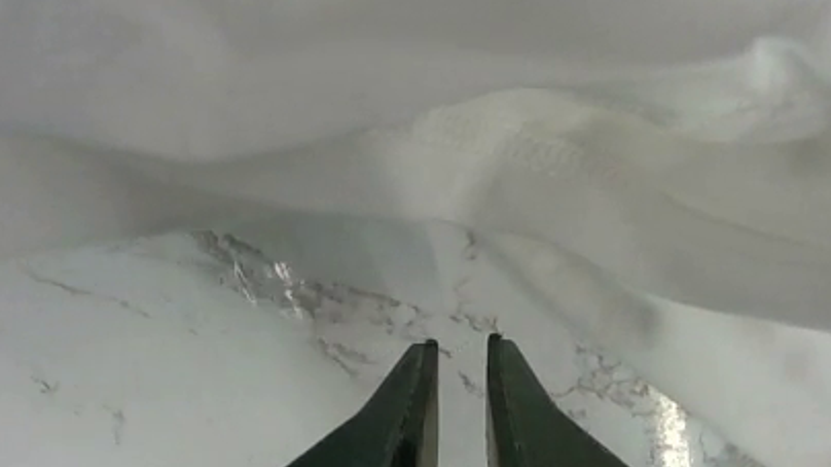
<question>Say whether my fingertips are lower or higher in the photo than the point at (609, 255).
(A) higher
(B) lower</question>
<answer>(B)</answer>
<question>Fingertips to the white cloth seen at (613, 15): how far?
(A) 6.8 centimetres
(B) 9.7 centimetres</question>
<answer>(A)</answer>
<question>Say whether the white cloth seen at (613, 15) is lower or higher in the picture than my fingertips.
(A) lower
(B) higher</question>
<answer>(B)</answer>
